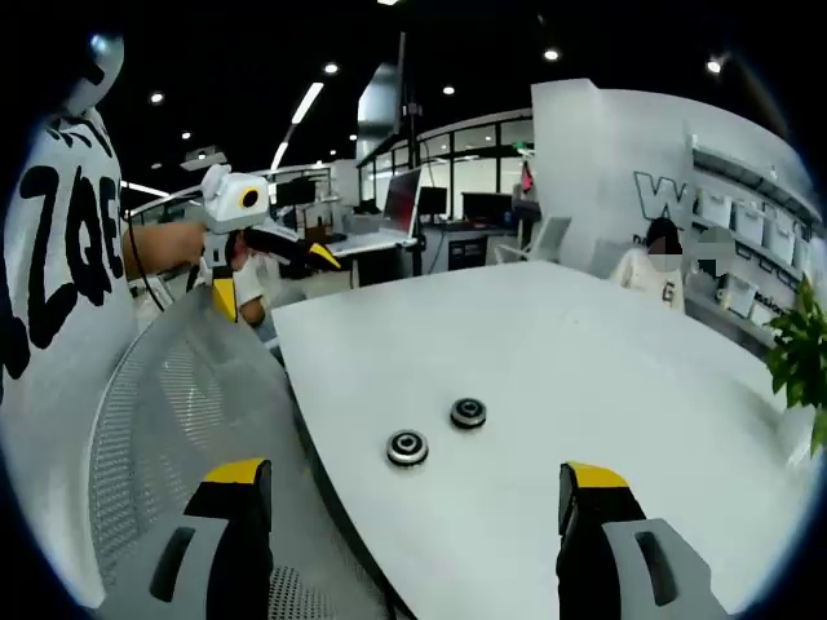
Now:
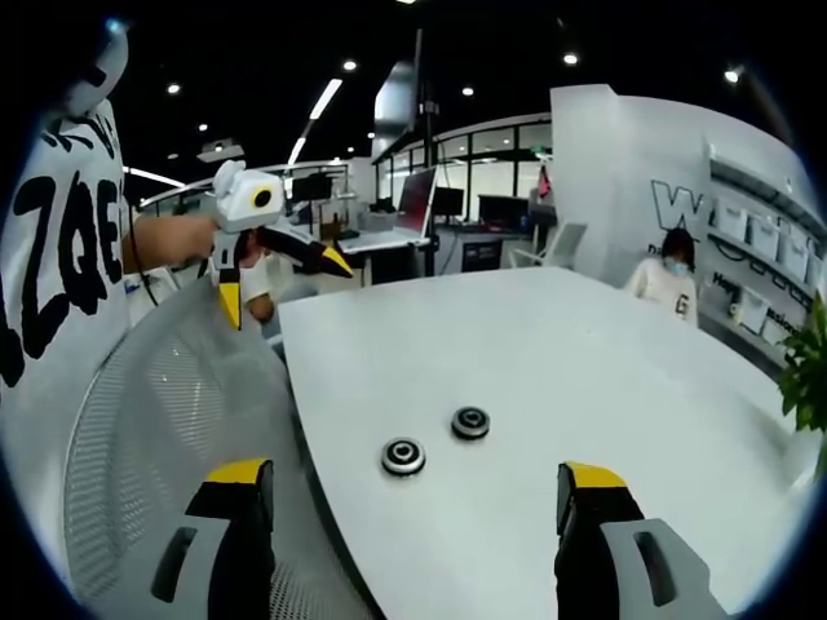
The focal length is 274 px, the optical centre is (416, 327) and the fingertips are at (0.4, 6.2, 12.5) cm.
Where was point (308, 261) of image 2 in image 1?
[295, 259]
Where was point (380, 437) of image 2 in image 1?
[384, 429]
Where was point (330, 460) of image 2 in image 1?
[336, 454]
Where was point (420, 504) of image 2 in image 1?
[424, 495]
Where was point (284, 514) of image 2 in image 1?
[285, 513]
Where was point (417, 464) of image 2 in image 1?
[420, 455]
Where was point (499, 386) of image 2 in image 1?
[493, 379]
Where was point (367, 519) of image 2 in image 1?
[376, 510]
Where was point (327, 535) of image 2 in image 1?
[337, 528]
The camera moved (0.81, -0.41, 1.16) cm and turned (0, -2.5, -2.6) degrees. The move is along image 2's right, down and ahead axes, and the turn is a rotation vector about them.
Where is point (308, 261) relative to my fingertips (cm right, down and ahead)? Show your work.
In image 1: (295, 259)
Lens distortion: small
Without the rotation = (295, 259) rotated by (0, 2.5, 2.6) degrees = (312, 255)
Parallax in y = 255 - 261 = -6 px, too small to triangulate
Estimated depth ≈ 29.7 cm
Right of the camera ≈ -12.7 cm
Down from the camera ≈ -7.8 cm
From the fingertips = (right, down, depth) - fingertips = (-12.7, -7.8, 29.7) - (0.4, 6.2, 12.5) = (-13.1, -14.0, 17.2) cm
Between the fingers? no
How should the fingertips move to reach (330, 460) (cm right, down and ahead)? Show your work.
In image 1: (336, 454)
Lens distortion: large, but it has little effect on this depth
Without the rotation = (336, 454) rotated by (0, 2.5, 2.6) degrees = (343, 449)
Parallax in x = 343 - 330 = 13 px
Pixels from centre = 343 - 416 = -73 px
Depth = (focal length × move right - pixels from centre × move ahead) / parallax = (274 × 0.81 - (-73) × 1.16) / 13 = (221.94 - (-84.68)) / 13 = 306.62 / 13 = 23.6 cm
Right of the camera ≈ -8.4 cm
Down from the camera ≈ 13.0 cm
From the fingertips = (right, down, depth) - fingertips = (-8.4, 13.0, 23.6) - (0.4, 6.2, 12.5) = (-8.8, 6.8, 11.1) cm
Between the fingers? no
